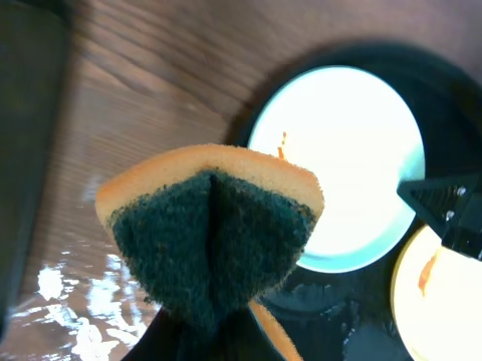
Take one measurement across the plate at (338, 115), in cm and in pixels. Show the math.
Physical span ≈ 19.4 cm
Edges: (305, 72), (383, 254)
Apparent span = √((383 − 305)² + (254 − 72)²) = 198 px
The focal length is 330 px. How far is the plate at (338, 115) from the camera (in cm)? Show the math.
Depth = focal length × physical span / apparent span = 330 × 19.4 / 198 = 32.3 cm
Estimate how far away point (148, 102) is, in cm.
27.9
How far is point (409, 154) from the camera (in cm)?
32.7
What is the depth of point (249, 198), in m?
0.063
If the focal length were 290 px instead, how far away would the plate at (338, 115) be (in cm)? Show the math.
Depth = focal length × physical span / apparent span = 290 × 19.4 / 198 = 28.4 cm
